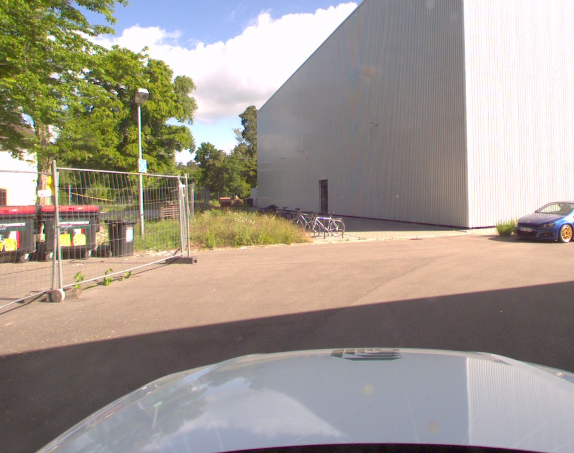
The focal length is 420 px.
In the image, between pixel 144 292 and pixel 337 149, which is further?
pixel 337 149

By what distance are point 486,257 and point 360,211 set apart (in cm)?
1854

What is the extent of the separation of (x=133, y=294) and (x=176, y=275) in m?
1.53

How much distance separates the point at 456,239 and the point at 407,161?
8490 mm

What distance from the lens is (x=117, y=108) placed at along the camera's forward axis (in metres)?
46.5

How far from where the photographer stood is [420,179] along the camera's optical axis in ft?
67.5

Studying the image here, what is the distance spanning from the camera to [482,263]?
346 inches

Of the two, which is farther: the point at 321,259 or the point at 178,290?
the point at 321,259

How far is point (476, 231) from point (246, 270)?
38.0 feet

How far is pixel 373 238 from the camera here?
1531 cm

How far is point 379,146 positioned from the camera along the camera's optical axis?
2494cm

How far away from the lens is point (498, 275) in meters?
7.46

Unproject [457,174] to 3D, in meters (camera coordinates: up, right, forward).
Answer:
(2.27, 7.65, 17.60)

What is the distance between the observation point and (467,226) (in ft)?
56.2

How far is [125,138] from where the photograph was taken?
53.5 metres

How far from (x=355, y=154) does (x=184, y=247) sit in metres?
19.1

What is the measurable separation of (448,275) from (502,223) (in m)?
8.77

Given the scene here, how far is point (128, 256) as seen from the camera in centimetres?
1255

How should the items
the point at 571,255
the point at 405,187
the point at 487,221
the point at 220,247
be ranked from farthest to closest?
the point at 405,187, the point at 487,221, the point at 220,247, the point at 571,255

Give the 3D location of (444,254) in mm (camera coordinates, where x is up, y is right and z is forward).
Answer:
(-718, 3957, 10047)

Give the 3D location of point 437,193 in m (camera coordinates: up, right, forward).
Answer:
(1.56, 7.28, 19.23)

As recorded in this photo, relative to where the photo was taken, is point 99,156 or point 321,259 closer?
point 321,259

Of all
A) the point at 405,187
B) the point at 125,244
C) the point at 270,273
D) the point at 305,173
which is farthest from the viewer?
the point at 305,173
